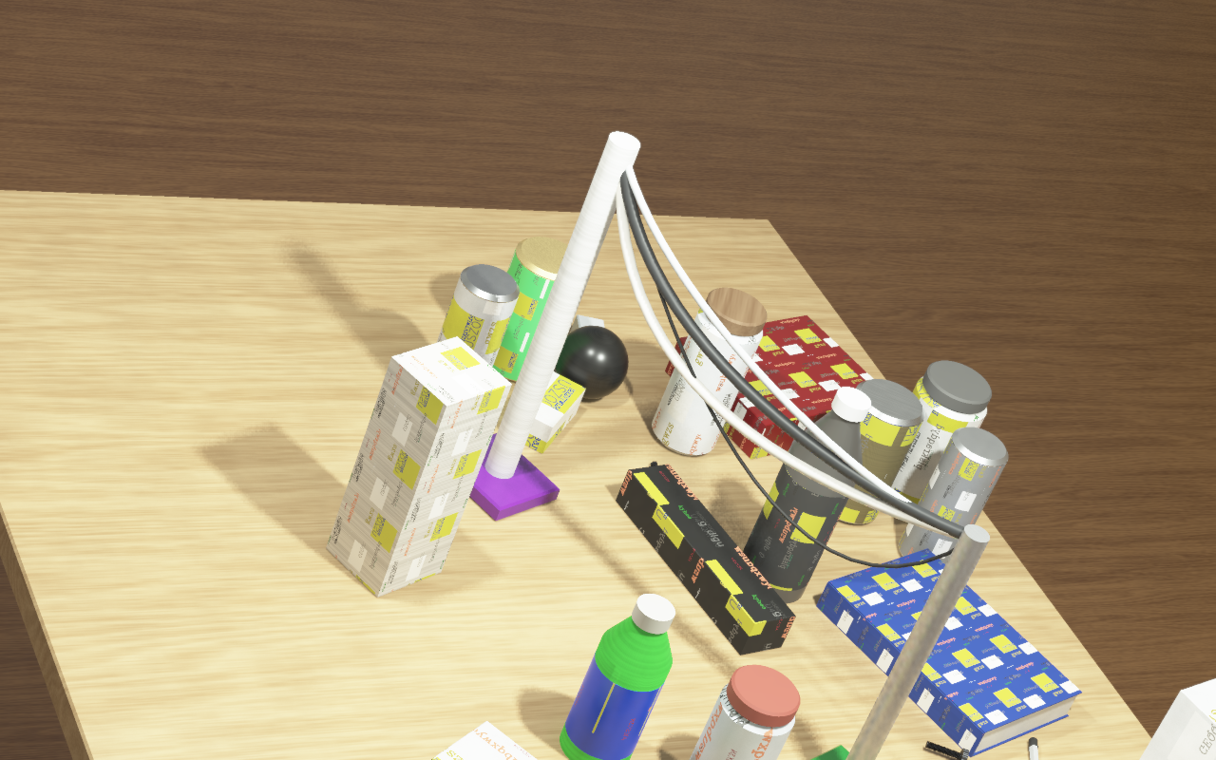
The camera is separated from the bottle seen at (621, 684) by 6.6 feet.
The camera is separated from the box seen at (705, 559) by 7.4 feet.
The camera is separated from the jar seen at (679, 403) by 7.9 feet.
